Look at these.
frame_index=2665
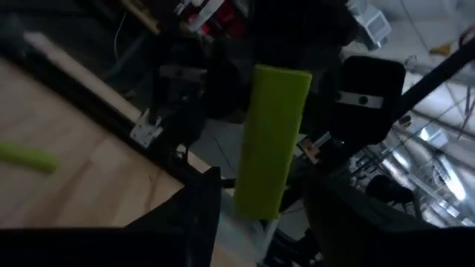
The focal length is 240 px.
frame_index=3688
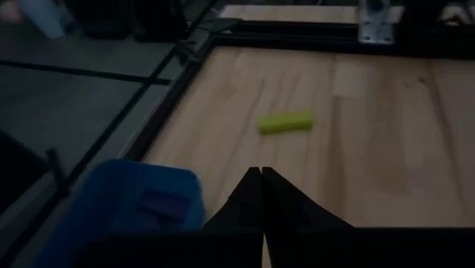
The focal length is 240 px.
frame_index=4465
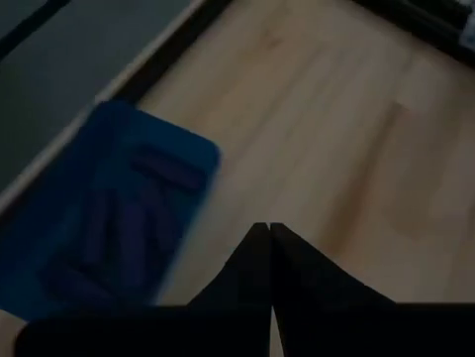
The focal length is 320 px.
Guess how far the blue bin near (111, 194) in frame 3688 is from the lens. 0.285 m
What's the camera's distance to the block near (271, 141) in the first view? 0.111 m
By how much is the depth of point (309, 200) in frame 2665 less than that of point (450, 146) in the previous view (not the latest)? 0.201 m
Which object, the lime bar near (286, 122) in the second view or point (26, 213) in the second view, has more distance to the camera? Point (26, 213) in the second view
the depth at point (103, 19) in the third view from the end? 3.248 m
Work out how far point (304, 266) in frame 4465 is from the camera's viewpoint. 0.072 m
